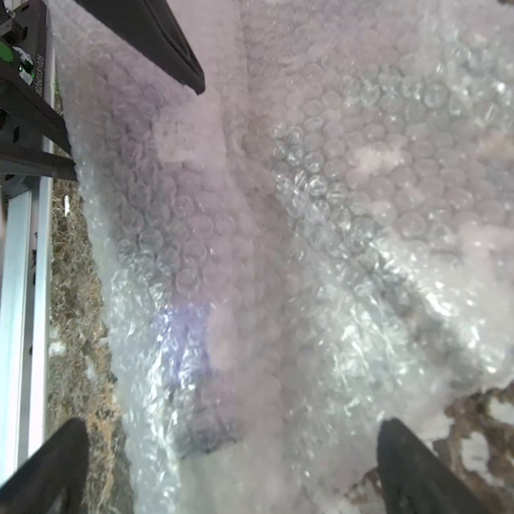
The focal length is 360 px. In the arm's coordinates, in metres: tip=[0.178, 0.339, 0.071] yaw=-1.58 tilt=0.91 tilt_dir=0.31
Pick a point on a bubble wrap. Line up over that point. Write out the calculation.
Bubble wrap: pixel (411, 207)
Going straight down, the gripper lands at: (287, 422)
Offset right in the image ≈ 0.060 m
Offset up in the image ≈ 0.083 m
Image right, in the arm's axes = (cos(yaw), sin(yaw)) = (cos(-1.58), sin(-1.58)) = (-0.009, -1.000)
Image up, in the arm's axes = (-sin(yaw), cos(yaw)) = (1.000, -0.009)
Move = offset right × image right + offset up × image up = 0.060 × (-0.009, -1.000) + 0.083 × (1.000, -0.009) = (0.082, -0.061) m
Goal = tip + move = (0.178, 0.339) + (0.082, -0.061) = (0.260, 0.278) m
Length of the move = √(0.082² + (-0.061)²) = 0.102 m
Lined up already (within 0.02 m)? 0.102 ≥ 0.02, so no
